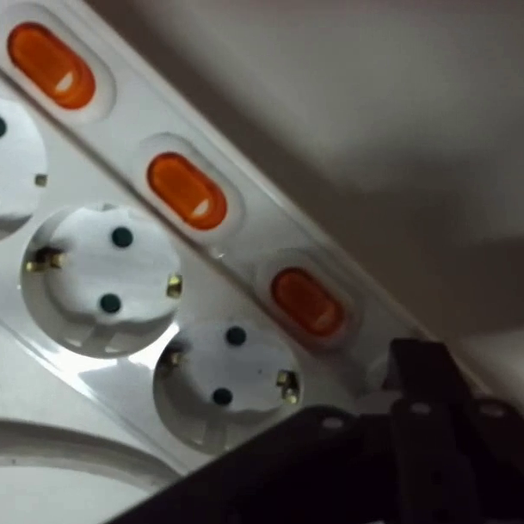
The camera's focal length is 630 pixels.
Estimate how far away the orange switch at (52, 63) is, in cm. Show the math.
Actual size: about 1.1 cm
Edge pixels: (35, 83), (68, 46)
Apparent size = sqrt((68 - 35)^2 + (83 - 46)^2) = 50 px
Distance = focal length * actual size / apparent size = 630 * 1.1 / 50 = 13.9 cm
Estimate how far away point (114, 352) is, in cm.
16.2
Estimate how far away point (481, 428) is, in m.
0.122
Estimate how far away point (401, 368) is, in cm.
15.0
